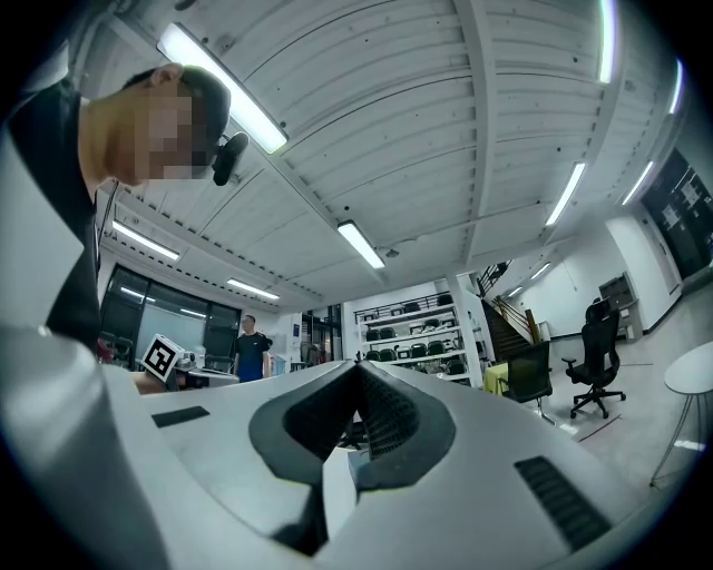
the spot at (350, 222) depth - 1.83 m
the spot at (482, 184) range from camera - 1.52 m
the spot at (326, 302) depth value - 4.74 m
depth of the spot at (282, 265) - 3.19 m
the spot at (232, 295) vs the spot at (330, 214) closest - the spot at (330, 214)
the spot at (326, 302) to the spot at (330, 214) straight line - 3.08 m
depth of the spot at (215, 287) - 3.81 m
